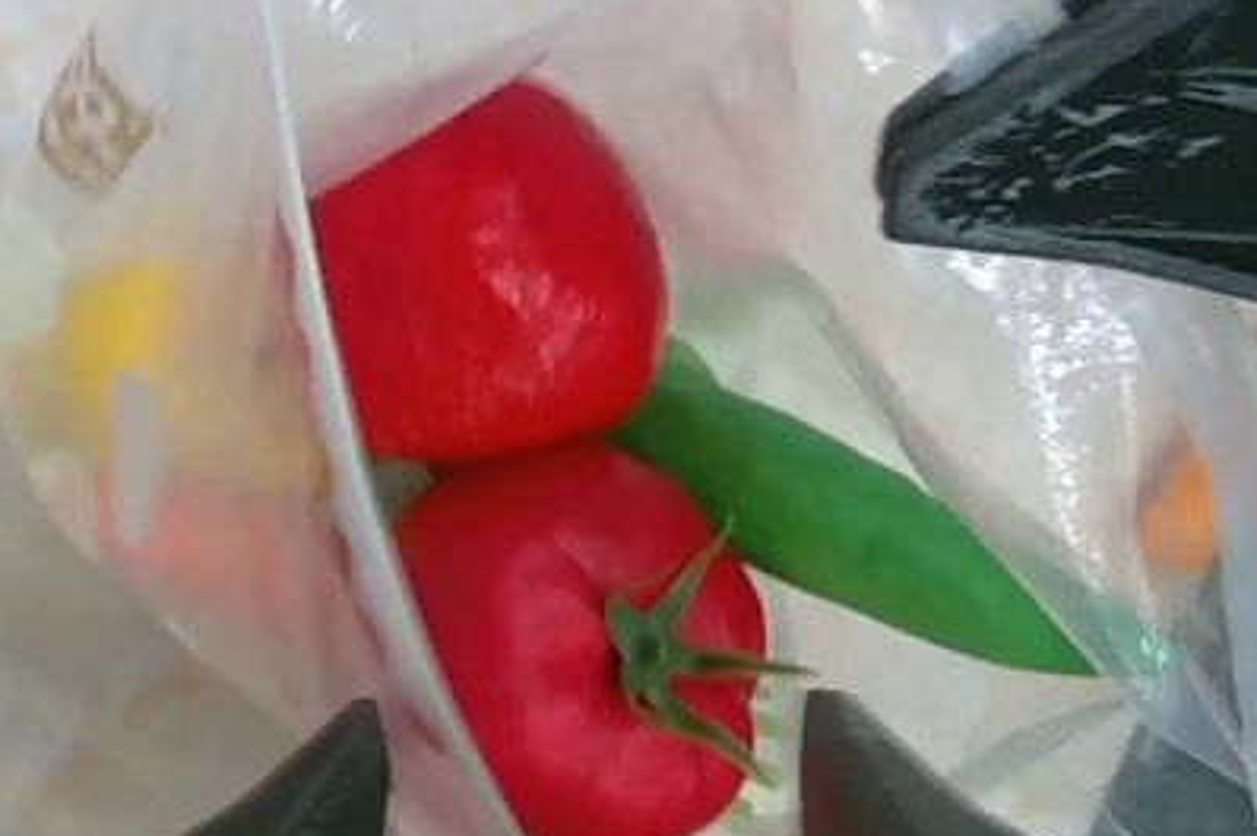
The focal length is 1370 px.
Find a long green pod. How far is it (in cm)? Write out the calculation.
Position in the image: (834, 524)
Endpoints: (827, 598), (899, 475)
Apparent size = √((899 − 827)² + (598 − 475)²) = 143 px
Actual size ≈ 2.8 cm
Depth = focal length × actual size ÷ apparent size = 1370 × 2.8 ÷ 143 = 26.8 cm
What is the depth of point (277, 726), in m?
0.348
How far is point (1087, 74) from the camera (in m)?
0.153
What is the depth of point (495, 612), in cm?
24.2
